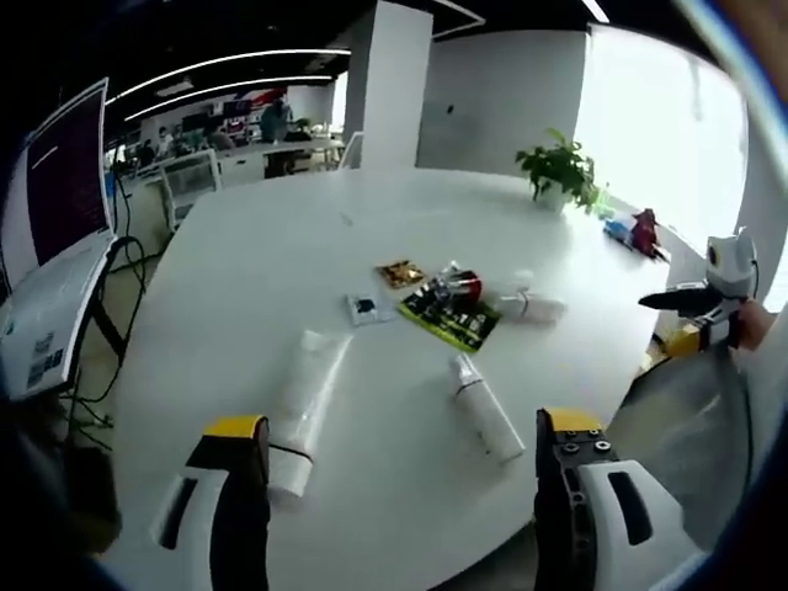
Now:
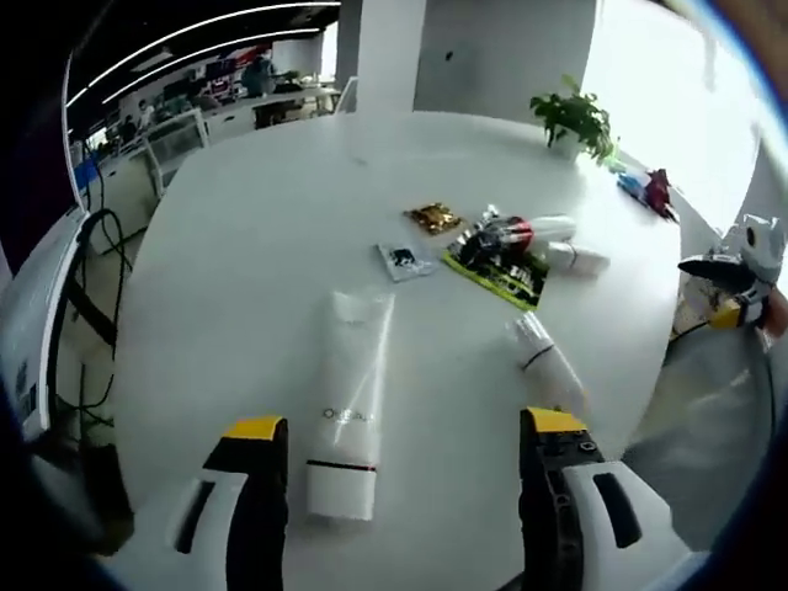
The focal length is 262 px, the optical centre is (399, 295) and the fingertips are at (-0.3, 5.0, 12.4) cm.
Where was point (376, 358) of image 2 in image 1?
[327, 380]
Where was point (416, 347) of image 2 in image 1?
[363, 377]
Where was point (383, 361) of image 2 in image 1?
[332, 383]
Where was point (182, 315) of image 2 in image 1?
[184, 336]
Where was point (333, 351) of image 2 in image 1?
[295, 374]
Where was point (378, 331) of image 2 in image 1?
[332, 361]
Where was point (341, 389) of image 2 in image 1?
[296, 402]
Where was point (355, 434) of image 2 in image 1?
[299, 431]
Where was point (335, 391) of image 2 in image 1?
[291, 404]
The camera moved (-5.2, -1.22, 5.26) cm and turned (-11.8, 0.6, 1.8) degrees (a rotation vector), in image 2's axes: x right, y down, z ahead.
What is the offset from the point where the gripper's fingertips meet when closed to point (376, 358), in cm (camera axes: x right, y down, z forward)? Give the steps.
Match in image 1: (327, 380)
Lens distortion: too large to triangulate
Depth ≈ 18.8 cm
Right of the camera ≈ -1.7 cm
Down from the camera ≈ 4.7 cm
Offset = (right, down, depth) - fingertips = (-1.7, 4.7, 18.8) - (-0.3, 5.0, 12.4) = (-1.4, -0.3, 6.4) cm
Between the fingers? no
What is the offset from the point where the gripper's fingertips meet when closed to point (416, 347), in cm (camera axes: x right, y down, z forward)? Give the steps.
Match in image 1: (363, 377)
Lens distortion: small
Corrected for the turn = (363, 377) rotated by (11.8, -0.6, -1.8) degrees = (363, 322)
Parallax in x = 363 - 416 = -53 px
Pixels from centre = 363 - 399 = -36 px
Depth = (focal length · move right - pixels from centre · move ahead) / parallax = (262 · (-5.2) - (-36) · 5.26) / (-53) = (-1362.4 - (-189.36)) / (-53) = -1173.04 / (-53) = 22.1 cm
Right of the camera = (x - centre x) · depth / focal length = (416 - 399) · 22.1 / 262 = 1.4 cm
Down from the camera = (y - centre y) · depth / focal length = (347 - 295) · 22.1 / 262 = 4.4 cm
Offset = (right, down, depth) - fingertips = (1.4, 4.4, 22.1) - (-0.3, 5.0, 12.4) = (1.7, -0.6, 9.7) cm
Between the fingers? no
